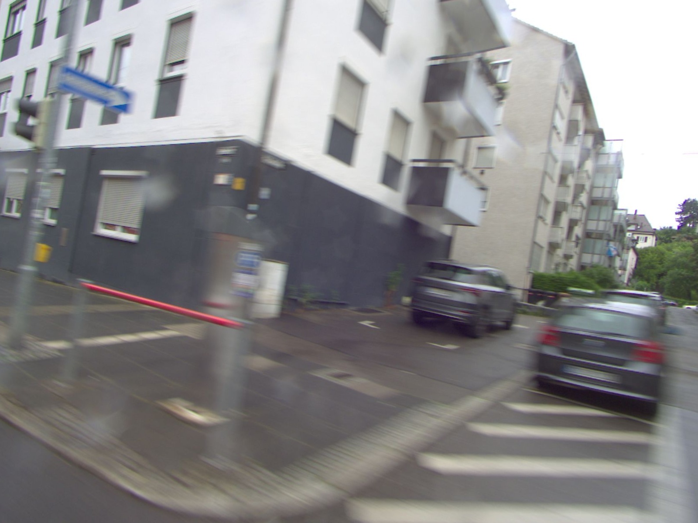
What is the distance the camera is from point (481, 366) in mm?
7103

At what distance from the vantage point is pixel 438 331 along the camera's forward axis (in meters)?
10.0

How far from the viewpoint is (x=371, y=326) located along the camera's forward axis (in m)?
9.50

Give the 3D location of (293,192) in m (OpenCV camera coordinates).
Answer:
(-1.14, -1.36, 8.96)

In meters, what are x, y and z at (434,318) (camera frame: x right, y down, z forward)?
(1.94, 1.24, 9.65)

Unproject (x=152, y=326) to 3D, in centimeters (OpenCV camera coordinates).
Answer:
(-316, 101, 694)

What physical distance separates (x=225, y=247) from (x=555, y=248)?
30220mm

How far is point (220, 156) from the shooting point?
819cm

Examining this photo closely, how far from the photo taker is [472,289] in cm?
930

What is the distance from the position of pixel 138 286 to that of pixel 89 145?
4752mm

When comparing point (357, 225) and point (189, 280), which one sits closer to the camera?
point (189, 280)

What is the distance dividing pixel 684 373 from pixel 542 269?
19.6 meters

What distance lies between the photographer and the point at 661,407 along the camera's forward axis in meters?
5.45

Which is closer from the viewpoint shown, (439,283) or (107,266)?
(439,283)

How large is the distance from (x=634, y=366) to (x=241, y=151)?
6.89m

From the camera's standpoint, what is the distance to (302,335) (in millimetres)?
7732

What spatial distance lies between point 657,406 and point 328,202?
23.1 feet

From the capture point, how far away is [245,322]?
374cm

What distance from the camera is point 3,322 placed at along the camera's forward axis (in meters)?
6.31

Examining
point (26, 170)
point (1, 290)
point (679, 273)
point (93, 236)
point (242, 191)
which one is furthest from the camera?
point (679, 273)

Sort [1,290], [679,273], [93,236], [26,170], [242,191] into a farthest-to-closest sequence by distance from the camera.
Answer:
[679,273]
[26,170]
[93,236]
[1,290]
[242,191]

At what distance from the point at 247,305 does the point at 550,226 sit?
92.7 feet

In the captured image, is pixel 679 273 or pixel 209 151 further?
pixel 679 273
